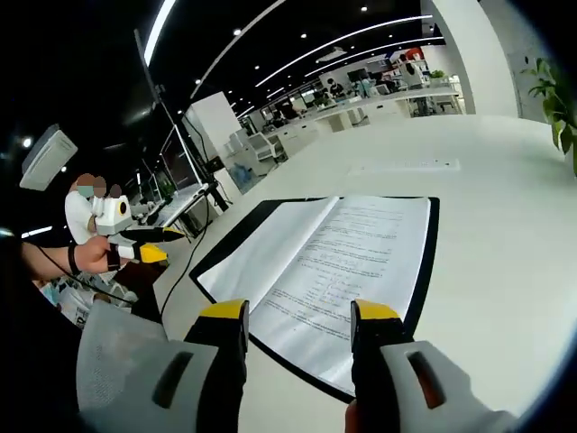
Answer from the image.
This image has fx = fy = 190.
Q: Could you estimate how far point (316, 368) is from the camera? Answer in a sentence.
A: Seen from the camera, point (316, 368) lies at a depth of 14.2 centimetres.
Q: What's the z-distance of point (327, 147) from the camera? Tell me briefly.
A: The image puts point (327, 147) at a depth of 81.0 centimetres.
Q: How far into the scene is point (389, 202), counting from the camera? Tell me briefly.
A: Point (389, 202) lies at roughly 30.2 centimetres from the camera.
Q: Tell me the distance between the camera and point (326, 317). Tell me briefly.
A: The camera sees point (326, 317) at a depth of 18.8 centimetres.
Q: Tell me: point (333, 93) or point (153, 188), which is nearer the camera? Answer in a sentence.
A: Looking at point (333, 93) and point (153, 188), what sits nearer the lens is point (153, 188).
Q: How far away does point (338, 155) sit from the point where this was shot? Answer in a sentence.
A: In this image, the depth of point (338, 155) is roughly 64.8 centimetres.
